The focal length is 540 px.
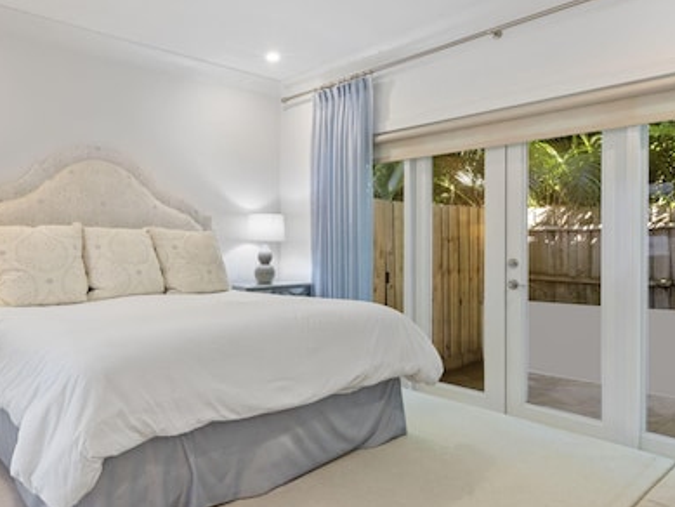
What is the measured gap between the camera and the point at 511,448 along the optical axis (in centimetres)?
300

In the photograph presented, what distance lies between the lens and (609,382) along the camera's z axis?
10.6ft

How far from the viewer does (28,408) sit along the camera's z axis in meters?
1.84

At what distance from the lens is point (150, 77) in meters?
4.14

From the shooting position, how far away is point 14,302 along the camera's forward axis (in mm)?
2749

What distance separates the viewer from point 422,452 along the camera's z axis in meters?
2.86

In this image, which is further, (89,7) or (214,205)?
(214,205)

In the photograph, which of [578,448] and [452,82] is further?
[452,82]

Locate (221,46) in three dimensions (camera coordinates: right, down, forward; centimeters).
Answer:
(-87, -155, 396)

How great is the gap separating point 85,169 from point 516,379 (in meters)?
3.20

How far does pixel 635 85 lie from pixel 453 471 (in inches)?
85.0

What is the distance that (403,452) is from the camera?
2844 millimetres

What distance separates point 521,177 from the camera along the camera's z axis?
3579 millimetres

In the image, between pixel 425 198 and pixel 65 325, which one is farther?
pixel 425 198

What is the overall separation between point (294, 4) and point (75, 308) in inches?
88.7

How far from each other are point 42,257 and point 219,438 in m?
1.60

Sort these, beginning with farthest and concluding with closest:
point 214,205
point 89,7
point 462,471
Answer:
1. point 214,205
2. point 89,7
3. point 462,471

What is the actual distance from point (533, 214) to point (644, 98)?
0.85 metres

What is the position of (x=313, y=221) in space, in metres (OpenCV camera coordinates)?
(-0.22, -0.27, 4.64)

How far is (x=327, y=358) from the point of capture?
254 centimetres

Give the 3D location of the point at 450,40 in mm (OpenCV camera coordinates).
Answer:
(744, -1442, 3802)

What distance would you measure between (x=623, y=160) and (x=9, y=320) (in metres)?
3.27

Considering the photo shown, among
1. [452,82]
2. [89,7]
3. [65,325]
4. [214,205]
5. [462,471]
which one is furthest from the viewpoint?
[214,205]
